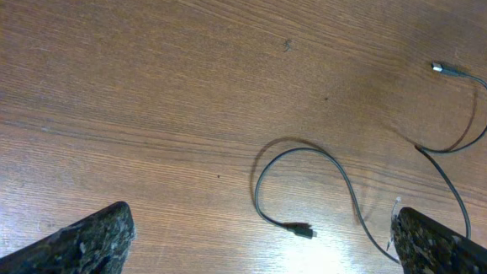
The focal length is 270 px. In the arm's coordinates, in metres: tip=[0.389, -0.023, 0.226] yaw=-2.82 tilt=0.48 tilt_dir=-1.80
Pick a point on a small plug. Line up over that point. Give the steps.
Small plug: pixel (299, 228)
Where the gripper would land: (217, 140)
Gap right in the image ≈ 0.108 m
Gap up in the image ≈ -0.120 m
Image right, in the arm's axes = (cos(yaw), sin(yaw)) = (cos(-2.82), sin(-2.82)) = (-0.949, -0.316)
Image up, in the arm's axes = (-sin(yaw), cos(yaw)) = (0.316, -0.949)
Move = gap right × image right + gap up × image up = 0.108 × (-0.949, -0.316) + (-0.120) × (0.316, -0.949) = (-0.140, 0.080) m
Target = tip + move = (0.389, -0.023) + (-0.140, 0.080) = (0.249, 0.057) m
Distance to move = √((-0.140)² + 0.080²) = 0.161 m
Lined up already (within 0.02 m)? 0.161 ≥ 0.02, so no
